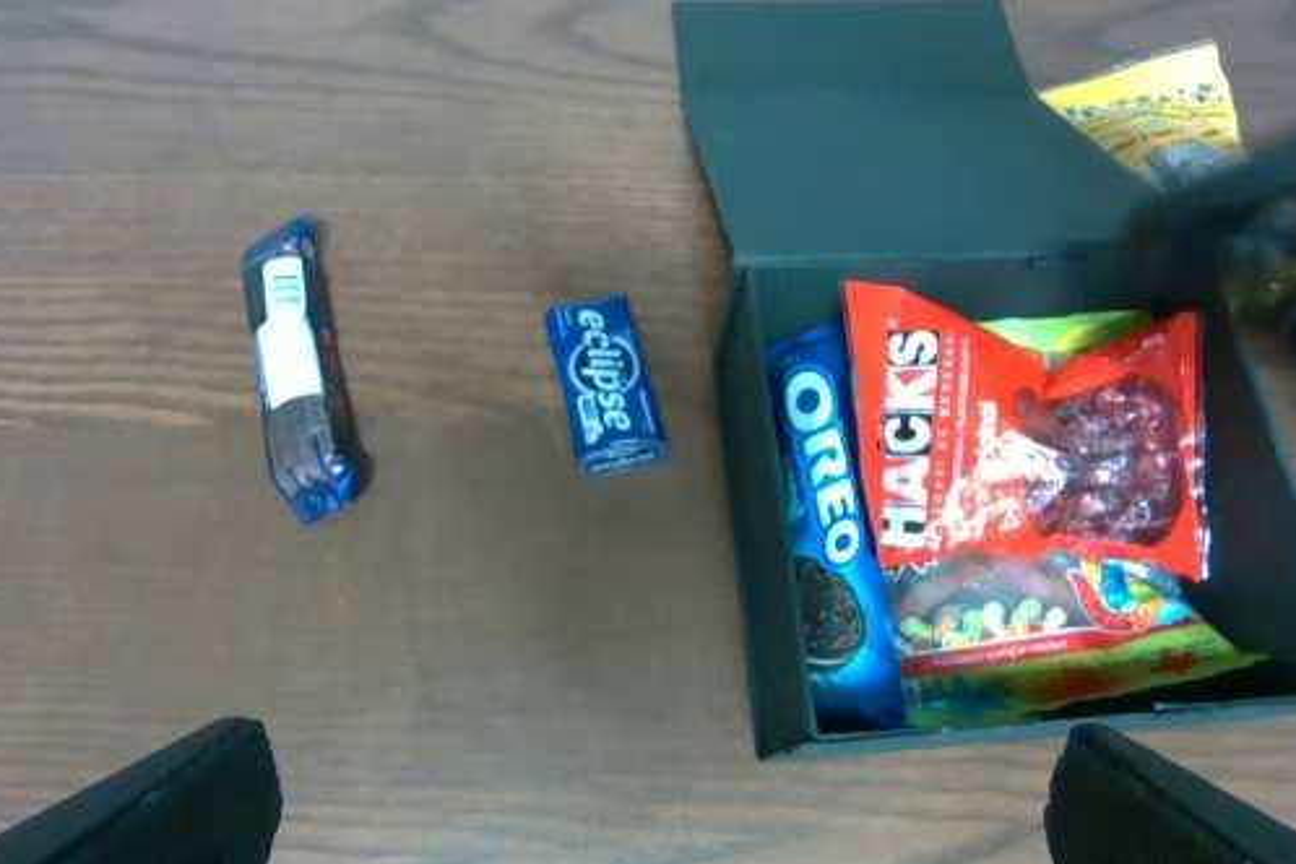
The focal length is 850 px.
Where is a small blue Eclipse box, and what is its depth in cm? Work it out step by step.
Pixel: (618, 438)
Opposite edges: (588, 303), (625, 468)
Size in pixels = √((625 − 588)² + (468 − 303)²) = 169 px
Physical size ≈ 7.8 cm
Depth = focal length × physical size ÷ size in pixels = 850 × 7.8 ÷ 169 = 39.2 cm
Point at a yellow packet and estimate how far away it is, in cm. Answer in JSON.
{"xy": [1151, 108], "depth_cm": 45.0}
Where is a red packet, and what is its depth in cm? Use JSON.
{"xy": [1029, 459], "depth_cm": 33.5}
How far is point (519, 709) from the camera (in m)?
0.338
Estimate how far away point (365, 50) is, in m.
0.466
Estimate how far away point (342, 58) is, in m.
0.464
